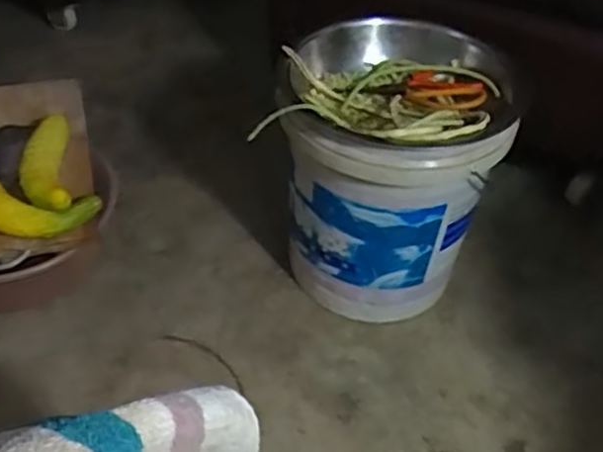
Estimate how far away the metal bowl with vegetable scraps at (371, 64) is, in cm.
82.2
